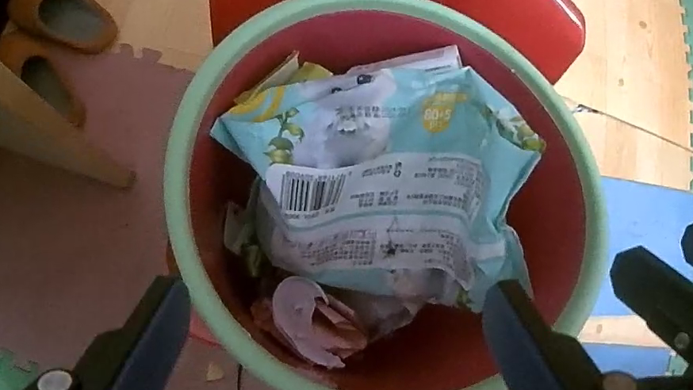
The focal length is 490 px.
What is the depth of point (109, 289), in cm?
66.7
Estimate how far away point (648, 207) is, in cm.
81.6
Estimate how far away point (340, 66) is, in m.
0.325
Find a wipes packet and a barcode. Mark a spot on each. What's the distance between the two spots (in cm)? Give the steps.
Wipes packet: pixel (391, 174), depth ≈ 29.9 cm
Barcode: pixel (307, 192), depth ≈ 27.2 cm
Difference in the image plane ≈ 5.1 cm
Depth difference = 29.9 - 27.2 = 2.7 cm
Distance = √(difference in the image plane² + depth difference²) = √(5.1² + 2.7²) = 5.8 cm
